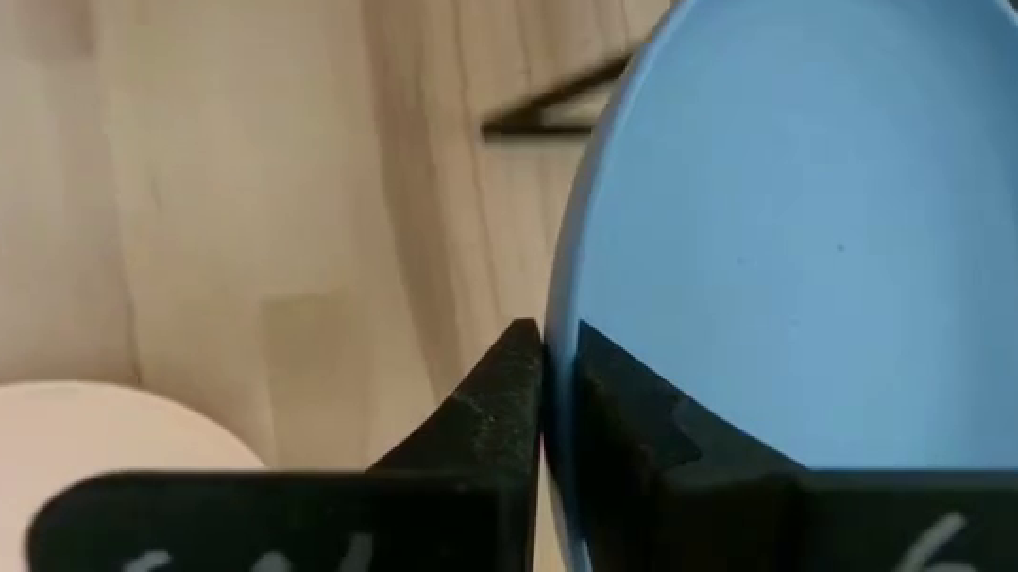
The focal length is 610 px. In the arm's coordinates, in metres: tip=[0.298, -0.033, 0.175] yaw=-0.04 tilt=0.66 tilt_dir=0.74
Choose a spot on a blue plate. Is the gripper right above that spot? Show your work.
Blue plate: at (830, 238)
Where the gripper would land: (318, 308)
Offset right in the image ≈ 0.085 m
Offset up in the image ≈ 0.021 m
Image right, in the arm's axes = (cos(yaw), sin(yaw)) = (cos(-0.04), sin(-0.04)) = (0.999, -0.040)
Image up, in the arm's axes = (-sin(yaw), cos(yaw)) = (0.040, 0.999)
Move = offset right × image right + offset up × image up = 0.085 × (0.999, -0.040) + 0.021 × (0.040, 0.999) = (0.086, 0.018) m
New position = tip + move = (0.298, -0.033) + (0.086, 0.018) = (0.384, -0.015) m
Distance to move = √(0.086² + 0.018²) = 0.088 m
Lined up (within 0.02 m)? 0.088 ≥ 0.02, so no
